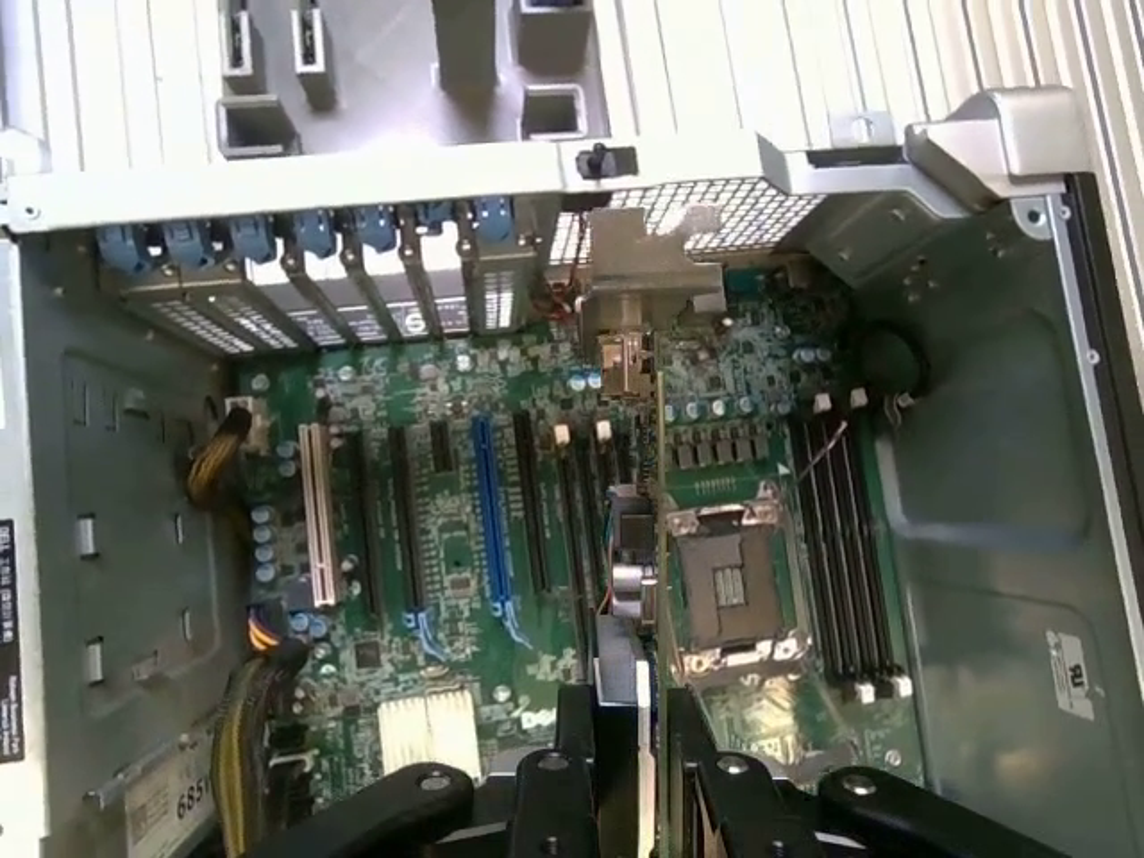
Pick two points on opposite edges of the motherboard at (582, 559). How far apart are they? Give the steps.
Actual size: about 31.7 cm
Endpoints: (251, 606), (883, 517)
Size in pixels = sqrt((883 - 251)^2 + (606 - 517)^2) = 638 px
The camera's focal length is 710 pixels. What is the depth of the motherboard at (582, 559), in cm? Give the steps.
Depth = focal length * actual size / size in pixels = 710 * 31.7 / 638 = 35.3 cm
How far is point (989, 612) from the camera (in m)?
0.303
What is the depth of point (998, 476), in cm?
28.7
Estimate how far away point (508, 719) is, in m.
0.339
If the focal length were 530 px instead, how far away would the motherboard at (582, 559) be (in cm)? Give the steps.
Depth = focal length * actual size / size in pixels = 530 * 31.7 / 638 = 26.3 cm
